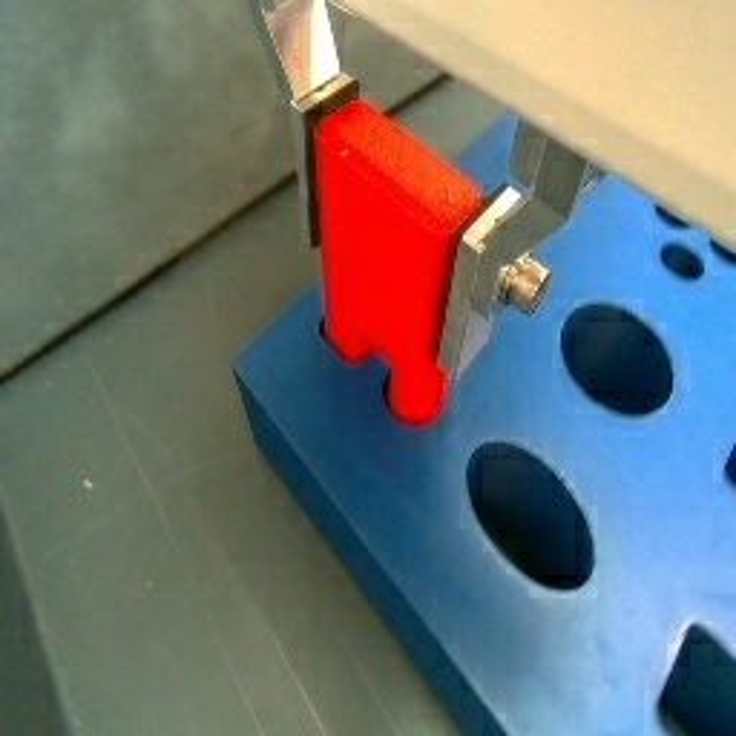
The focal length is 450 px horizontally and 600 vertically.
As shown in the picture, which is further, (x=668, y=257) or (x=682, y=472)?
(x=668, y=257)

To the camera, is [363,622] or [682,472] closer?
[682,472]

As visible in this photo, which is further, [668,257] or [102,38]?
[102,38]

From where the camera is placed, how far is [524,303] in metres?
0.111

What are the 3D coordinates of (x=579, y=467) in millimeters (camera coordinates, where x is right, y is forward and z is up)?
(74, 150, -24)

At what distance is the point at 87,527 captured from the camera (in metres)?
0.197

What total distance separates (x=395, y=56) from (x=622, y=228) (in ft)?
0.651

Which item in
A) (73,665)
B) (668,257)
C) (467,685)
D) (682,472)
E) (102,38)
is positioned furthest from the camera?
(102,38)

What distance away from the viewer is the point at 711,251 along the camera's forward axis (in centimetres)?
19.5

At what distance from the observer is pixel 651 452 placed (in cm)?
15.2

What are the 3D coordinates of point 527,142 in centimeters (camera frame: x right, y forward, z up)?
(3.7, 9.9, 3.8)

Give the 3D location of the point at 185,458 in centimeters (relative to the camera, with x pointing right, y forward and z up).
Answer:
(-8.2, 21.2, -3.1)

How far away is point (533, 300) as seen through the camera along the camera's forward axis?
0.360ft

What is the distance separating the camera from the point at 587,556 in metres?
0.142

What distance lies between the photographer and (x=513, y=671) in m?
0.126

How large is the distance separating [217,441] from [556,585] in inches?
6.08

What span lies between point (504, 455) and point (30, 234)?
24.4 cm

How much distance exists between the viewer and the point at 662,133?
0.199ft

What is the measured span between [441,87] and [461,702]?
0.329m

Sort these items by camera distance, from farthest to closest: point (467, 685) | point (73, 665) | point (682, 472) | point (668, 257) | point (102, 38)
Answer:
point (102, 38), point (668, 257), point (73, 665), point (682, 472), point (467, 685)

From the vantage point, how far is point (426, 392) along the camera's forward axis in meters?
0.148

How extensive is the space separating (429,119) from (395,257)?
245mm

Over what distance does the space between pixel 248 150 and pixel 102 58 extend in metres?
0.083
